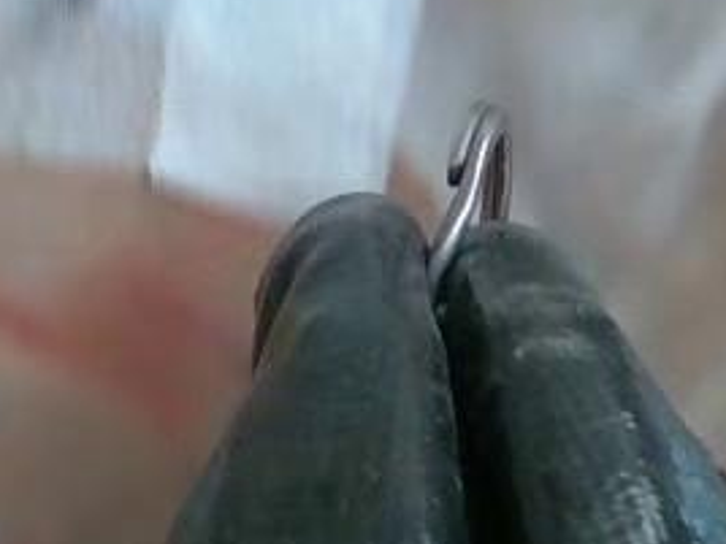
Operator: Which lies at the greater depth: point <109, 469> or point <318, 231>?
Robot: point <109, 469>
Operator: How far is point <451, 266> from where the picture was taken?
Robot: 0.089 meters
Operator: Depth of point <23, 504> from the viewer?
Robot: 0.139 meters
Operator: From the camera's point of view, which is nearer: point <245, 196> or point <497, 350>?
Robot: point <497, 350>
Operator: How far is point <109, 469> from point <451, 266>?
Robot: 0.073 meters
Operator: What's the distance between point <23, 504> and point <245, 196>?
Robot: 0.048 meters
